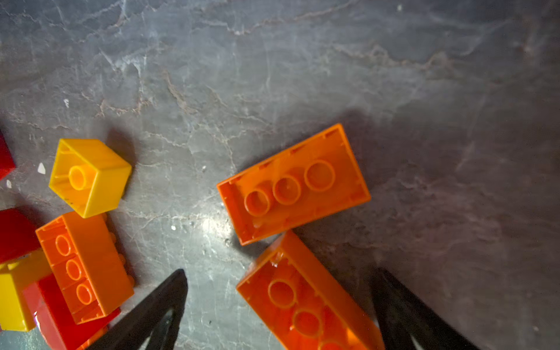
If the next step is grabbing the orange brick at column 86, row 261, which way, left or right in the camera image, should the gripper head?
left
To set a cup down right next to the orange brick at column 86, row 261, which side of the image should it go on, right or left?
left
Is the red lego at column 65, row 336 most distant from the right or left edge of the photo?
right
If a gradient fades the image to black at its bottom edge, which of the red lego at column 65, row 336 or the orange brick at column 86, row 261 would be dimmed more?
the red lego
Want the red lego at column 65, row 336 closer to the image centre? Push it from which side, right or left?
left
